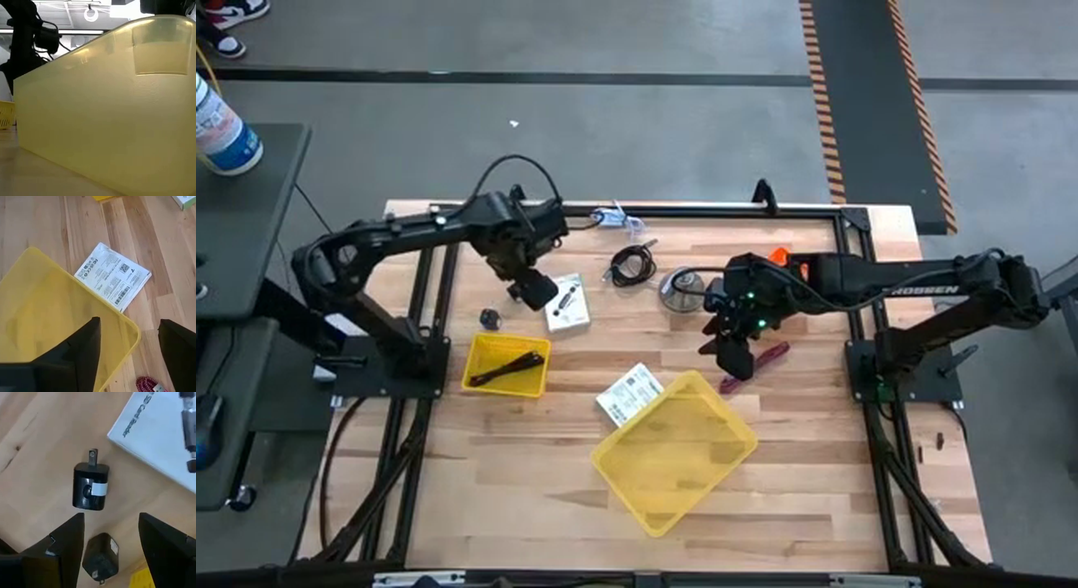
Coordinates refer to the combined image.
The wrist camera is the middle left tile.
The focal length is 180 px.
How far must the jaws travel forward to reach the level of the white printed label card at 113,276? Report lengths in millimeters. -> 210
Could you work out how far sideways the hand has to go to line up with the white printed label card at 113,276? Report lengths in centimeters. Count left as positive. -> 1.4
